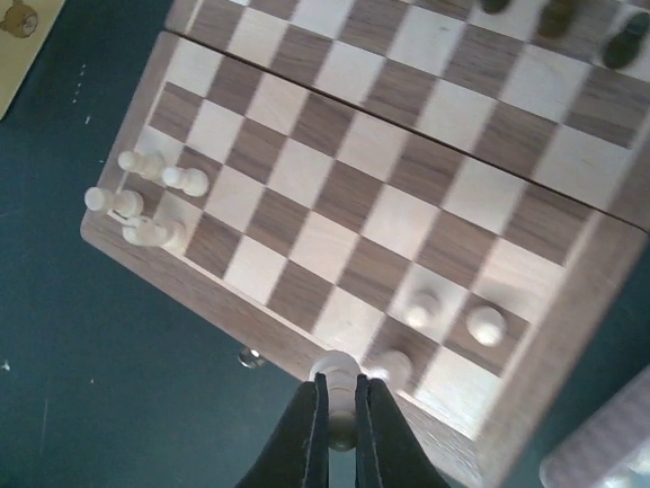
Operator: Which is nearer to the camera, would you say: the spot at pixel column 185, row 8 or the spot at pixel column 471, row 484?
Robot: Closer: the spot at pixel column 471, row 484
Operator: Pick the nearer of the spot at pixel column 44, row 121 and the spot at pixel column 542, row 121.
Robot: The spot at pixel column 542, row 121 is closer to the camera.
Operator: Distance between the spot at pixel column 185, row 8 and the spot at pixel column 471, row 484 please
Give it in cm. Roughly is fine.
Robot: Close to 31cm.
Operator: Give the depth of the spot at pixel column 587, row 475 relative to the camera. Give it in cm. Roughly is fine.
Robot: The depth is 18cm.
